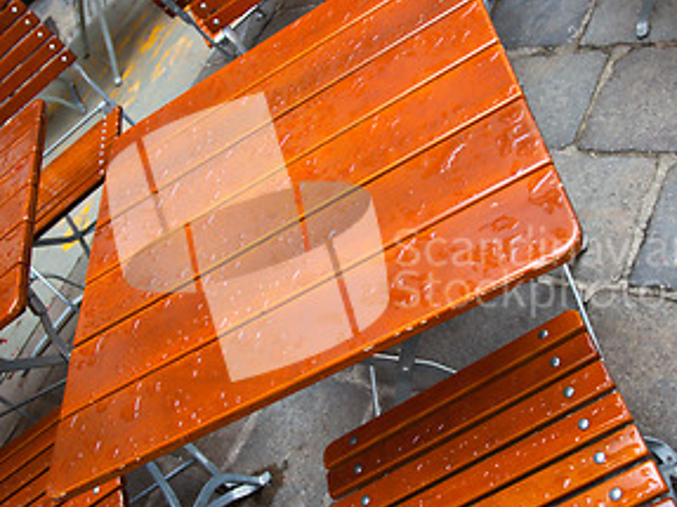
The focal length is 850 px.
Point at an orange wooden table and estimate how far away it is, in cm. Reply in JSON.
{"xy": [305, 215], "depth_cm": 102.1}
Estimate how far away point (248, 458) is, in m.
1.67
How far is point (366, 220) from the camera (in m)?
0.95
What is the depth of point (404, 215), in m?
0.93
